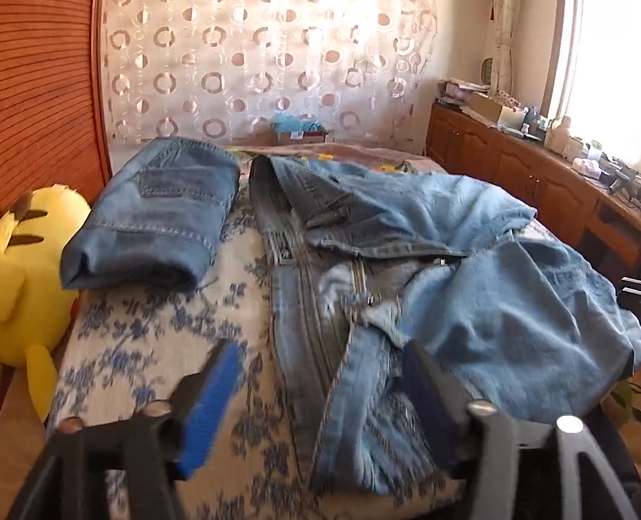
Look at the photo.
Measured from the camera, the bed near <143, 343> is 227 millimeters away.
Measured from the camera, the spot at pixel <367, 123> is 2115 millimeters away.
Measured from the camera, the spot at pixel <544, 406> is 178 millimeters away.
